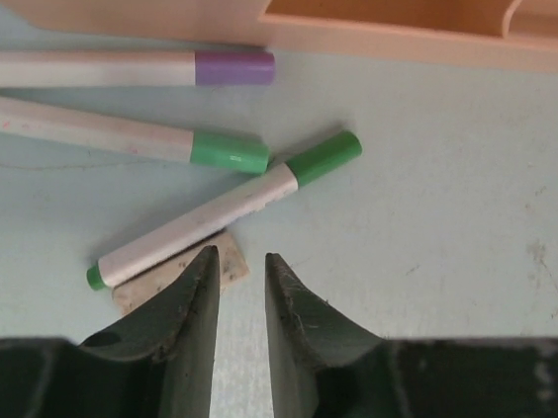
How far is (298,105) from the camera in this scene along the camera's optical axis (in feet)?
0.579

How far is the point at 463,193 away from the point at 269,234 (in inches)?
3.56

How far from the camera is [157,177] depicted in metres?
0.170

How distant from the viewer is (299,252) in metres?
0.188

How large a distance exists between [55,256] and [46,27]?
89 millimetres

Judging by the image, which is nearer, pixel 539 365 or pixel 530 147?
pixel 539 365

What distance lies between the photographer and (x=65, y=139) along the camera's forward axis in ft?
0.506

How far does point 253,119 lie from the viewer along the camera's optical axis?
0.174 meters

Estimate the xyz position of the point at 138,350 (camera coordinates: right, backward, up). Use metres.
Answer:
(-0.023, -0.067, -0.023)

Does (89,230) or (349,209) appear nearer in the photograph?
(89,230)

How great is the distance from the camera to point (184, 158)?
16.4 centimetres

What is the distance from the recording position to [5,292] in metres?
0.166

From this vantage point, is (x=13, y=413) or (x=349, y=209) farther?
(x=349, y=209)

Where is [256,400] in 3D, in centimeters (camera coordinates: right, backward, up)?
(-1.1, -19.8, -9.0)

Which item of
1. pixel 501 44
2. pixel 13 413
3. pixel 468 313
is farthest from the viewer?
pixel 468 313

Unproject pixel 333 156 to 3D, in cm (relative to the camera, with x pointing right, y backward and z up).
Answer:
(2.2, -17.6, 2.1)

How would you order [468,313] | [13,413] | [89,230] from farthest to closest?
[468,313] → [89,230] → [13,413]

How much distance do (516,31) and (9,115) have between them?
7.00 inches

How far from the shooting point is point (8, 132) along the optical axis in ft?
0.510

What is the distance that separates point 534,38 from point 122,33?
141 millimetres

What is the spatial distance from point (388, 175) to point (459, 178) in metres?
0.034

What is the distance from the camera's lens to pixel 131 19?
0.438 ft

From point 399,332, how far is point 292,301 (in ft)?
0.414
